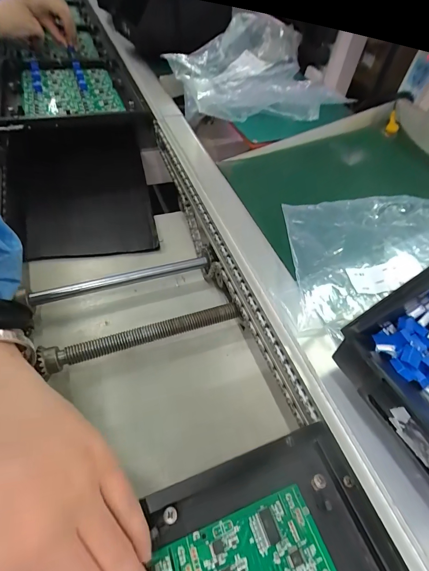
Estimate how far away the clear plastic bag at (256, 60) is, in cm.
56.2
